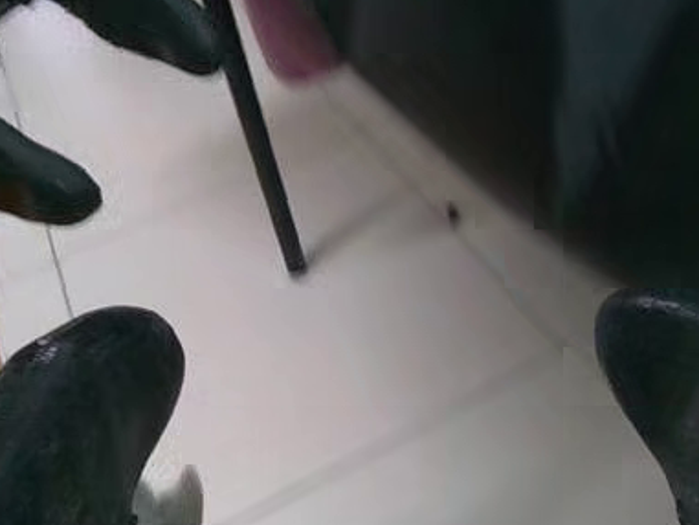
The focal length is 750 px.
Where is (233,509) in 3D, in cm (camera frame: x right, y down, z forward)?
(-12.9, 27.4, 82.5)

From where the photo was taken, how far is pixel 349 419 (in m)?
0.88

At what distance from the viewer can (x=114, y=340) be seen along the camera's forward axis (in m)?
0.09

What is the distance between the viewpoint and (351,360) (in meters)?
0.93

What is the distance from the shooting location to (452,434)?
2.845ft

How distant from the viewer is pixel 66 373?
76 millimetres

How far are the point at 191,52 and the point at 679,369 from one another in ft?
0.61

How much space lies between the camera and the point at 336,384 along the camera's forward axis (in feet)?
2.99

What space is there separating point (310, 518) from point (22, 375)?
0.79m

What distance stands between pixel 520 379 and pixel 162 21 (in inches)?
30.01

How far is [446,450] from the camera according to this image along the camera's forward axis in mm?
855

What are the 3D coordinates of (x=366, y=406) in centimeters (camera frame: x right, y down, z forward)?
(1.9, 17.2, 89.4)

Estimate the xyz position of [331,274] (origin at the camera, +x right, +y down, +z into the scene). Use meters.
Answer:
(-0.026, 0.016, 1.033)

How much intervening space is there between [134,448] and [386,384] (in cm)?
83.6

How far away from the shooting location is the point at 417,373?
91.7 cm

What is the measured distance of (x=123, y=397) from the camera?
84 millimetres
